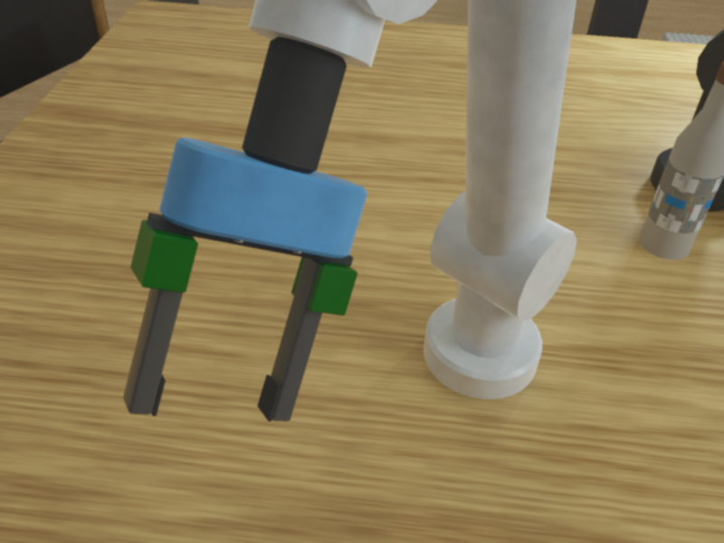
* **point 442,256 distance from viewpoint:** 61 centimetres
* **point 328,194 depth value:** 37 centimetres
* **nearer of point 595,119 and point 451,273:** point 451,273
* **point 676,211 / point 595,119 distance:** 34 centimetres
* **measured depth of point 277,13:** 34 centimetres
